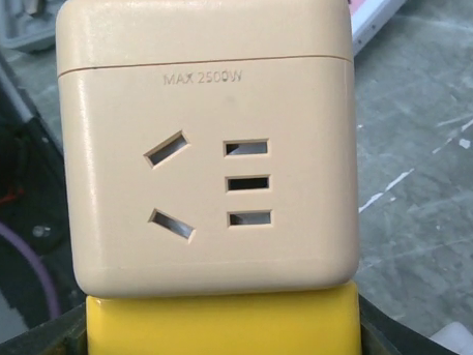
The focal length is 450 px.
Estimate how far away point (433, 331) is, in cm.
31.1
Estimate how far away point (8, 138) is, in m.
0.394
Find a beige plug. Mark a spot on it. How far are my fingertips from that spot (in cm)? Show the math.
Where the fingertips would meet: at (236, 286), depth: about 14.9 cm
Beige plug: at (204, 68), depth: about 7.9 cm
Ahead = object depth - fingertip depth = 7.9 - 14.9 = -7.0 cm
Right of the fingertips: about -0.3 cm
Down from the fingertips: about -4.7 cm
Straight-line distance = sqrt(ahead^2 + right^2 + down^2) = sqrt((-7.0)^2 + (-0.3)^2 + (-4.7)^2) = 8.4 cm
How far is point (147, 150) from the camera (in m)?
0.080
